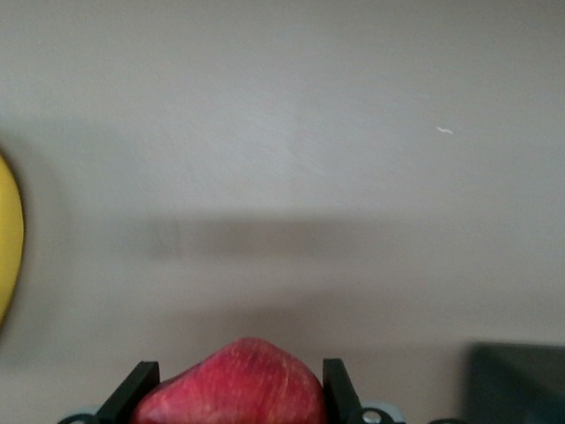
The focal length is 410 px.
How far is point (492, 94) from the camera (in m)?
0.283
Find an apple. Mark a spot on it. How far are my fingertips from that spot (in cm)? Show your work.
Where the fingertips would meet: at (241, 377), depth ≈ 16.4 cm
Apple: at (246, 410), depth ≈ 12.1 cm
Ahead = object depth - fingertip depth = 12.1 - 16.4 = -4.3 cm
Right of the fingertips ≈ 0.4 cm
Down from the fingertips ≈ -0.6 cm
Distance = √(ahead² + right² + down²) = √((-4.3)² + 0.4² + (-0.6)²) = 4.4 cm
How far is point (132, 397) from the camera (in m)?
0.131
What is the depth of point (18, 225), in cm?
28.9
